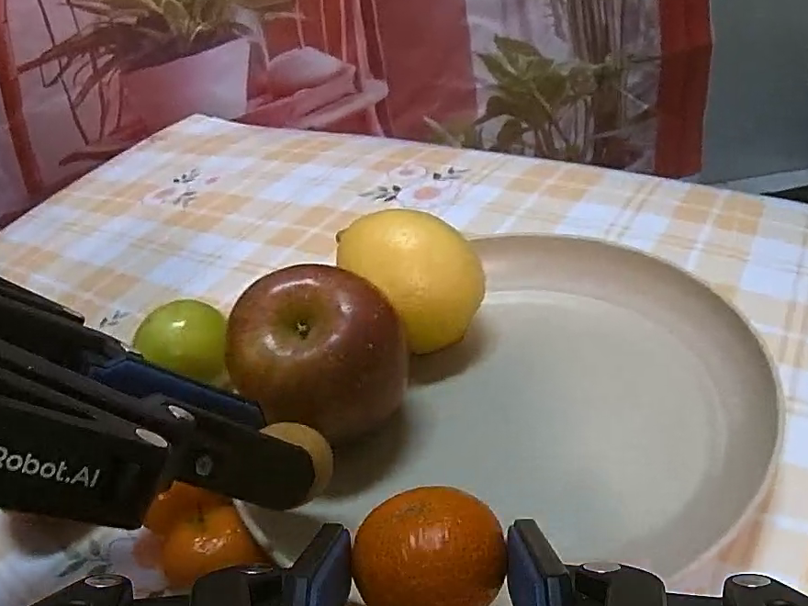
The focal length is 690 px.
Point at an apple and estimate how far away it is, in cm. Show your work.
Position in the image: (314, 342)
Endpoints: (229, 317), (406, 382)
Span in the image = sqrt((406 - 229)^2 + (382 - 317)^2) = 189 px
Actual span ≈ 6.5 cm
Depth = focal length * actual span / span in the image = 690 * 6.5 / 189 = 23.7 cm
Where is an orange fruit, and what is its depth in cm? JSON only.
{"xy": [432, 548], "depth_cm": 13.4}
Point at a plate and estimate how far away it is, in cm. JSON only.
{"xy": [605, 399], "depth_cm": 25.0}
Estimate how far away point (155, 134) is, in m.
0.619
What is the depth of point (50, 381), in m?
0.122
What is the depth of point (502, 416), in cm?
25.3
